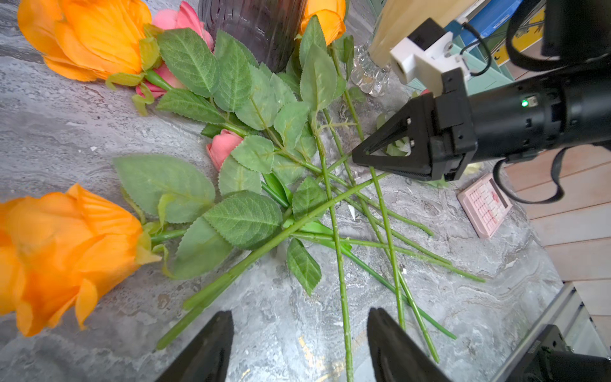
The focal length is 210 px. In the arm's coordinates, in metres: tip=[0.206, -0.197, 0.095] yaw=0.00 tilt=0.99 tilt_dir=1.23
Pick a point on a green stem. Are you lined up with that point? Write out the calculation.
Green stem: pixel (312, 118)
Spot straight below the gripper: (250, 310)
Offset right in the image ~ 0.037 m
Offset up in the image ~ 0.161 m
Image right, in the arm's axes = (cos(yaw), sin(yaw)) = (cos(0.00), sin(0.00)) = (1.000, 0.000)
Image up, in the arm's axes = (-sin(yaw), cos(yaw)) = (0.000, 1.000)
Move = offset right * image right + offset up * image up = 0.037 * (1.000, 0.000) + 0.161 * (0.000, 1.000) = (0.037, 0.161) m
New position = tip + move = (0.206, -0.197) + (0.037, 0.161) = (0.243, -0.036) m
Distance to move = sqrt(0.037**2 + 0.161**2) = 0.165 m
Lined up (within 0.02 m)? 0.165 >= 0.02, so no
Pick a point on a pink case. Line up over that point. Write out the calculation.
Pink case: pixel (487, 204)
Spot straight below the gripper: (250, 310)
Offset right in the image ~ 0.407 m
Offset up in the image ~ 0.151 m
Image right, in the arm's axes = (cos(yaw), sin(yaw)) = (cos(0.00), sin(0.00)) = (1.000, 0.000)
Image up, in the arm's axes = (-sin(yaw), cos(yaw)) = (0.000, 1.000)
Move = offset right * image right + offset up * image up = 0.407 * (1.000, 0.000) + 0.151 * (0.000, 1.000) = (0.407, 0.151) m
New position = tip + move = (0.206, -0.197) + (0.407, 0.151) = (0.613, -0.046) m
Distance to move = sqrt(0.407**2 + 0.151**2) = 0.434 m
Lined up already (within 0.02 m)? 0.434 >= 0.02, so no
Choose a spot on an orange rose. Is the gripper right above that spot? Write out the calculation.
Orange rose: pixel (75, 243)
Spot straight below the gripper: (250, 310)
Offset right in the image ~ -0.096 m
Offset up in the image ~ 0.028 m
Image right, in the arm's axes = (cos(yaw), sin(yaw)) = (cos(0.00), sin(0.00)) = (1.000, 0.000)
Image up, in the arm's axes = (-sin(yaw), cos(yaw)) = (0.000, 1.000)
Move = offset right * image right + offset up * image up = -0.096 * (1.000, 0.000) + 0.028 * (0.000, 1.000) = (-0.096, 0.028) m
New position = tip + move = (0.206, -0.197) + (-0.096, 0.028) = (0.110, -0.169) m
Distance to move = sqrt((-0.096)**2 + 0.028**2) = 0.100 m
Lined up (within 0.02 m)? 0.100 >= 0.02, so no
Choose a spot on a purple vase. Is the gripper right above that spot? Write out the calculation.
Purple vase: pixel (262, 23)
Spot straight below the gripper: (250, 310)
Offset right in the image ~ -0.027 m, after correcting for the viewing angle (in raw pixels, the point is right of the landing spot)
Offset up in the image ~ 0.220 m
Image right, in the arm's axes = (cos(yaw), sin(yaw)) = (cos(0.00), sin(0.00)) = (1.000, 0.000)
Image up, in the arm's axes = (-sin(yaw), cos(yaw)) = (0.000, 1.000)
Move = offset right * image right + offset up * image up = -0.027 * (1.000, 0.000) + 0.220 * (0.000, 1.000) = (-0.027, 0.220) m
New position = tip + move = (0.206, -0.197) + (-0.027, 0.220) = (0.179, 0.023) m
Distance to move = sqrt((-0.027)**2 + 0.220**2) = 0.222 m
Lined up (within 0.02 m)? 0.222 >= 0.02, so no
